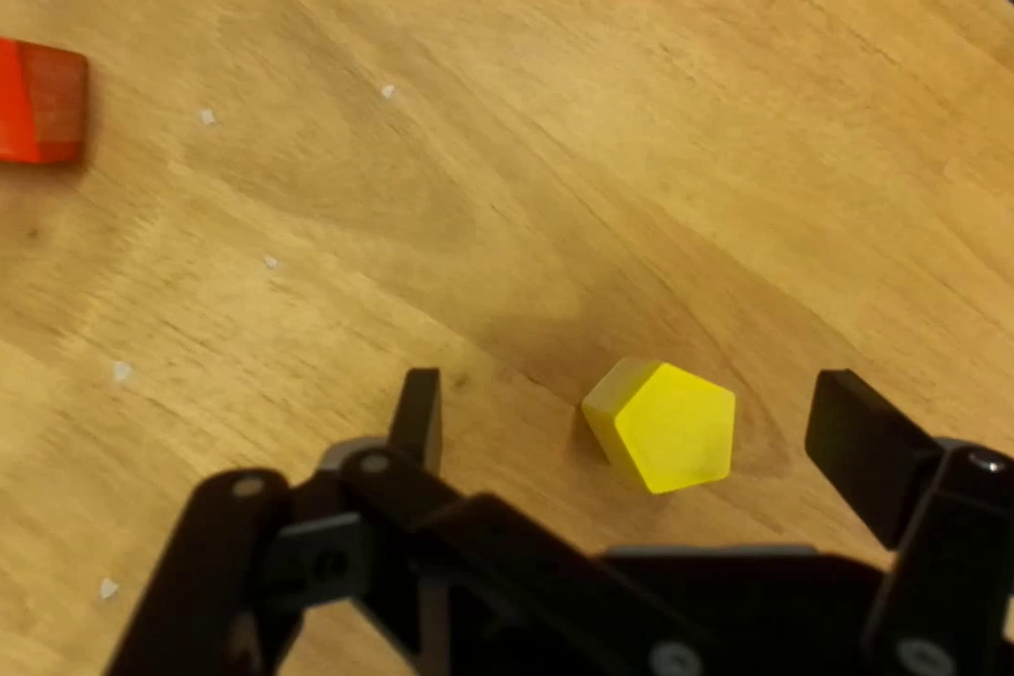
Looking at this picture, how long is the yellow faceted block? The estimate for the length of the yellow faceted block is 5.2 cm.
Quick check: width of the yellow faceted block? The true width of the yellow faceted block is 3.6 cm.
I'd like the distance from the camera to the yellow faceted block. From the lens, the yellow faceted block is about 20.9 cm away.
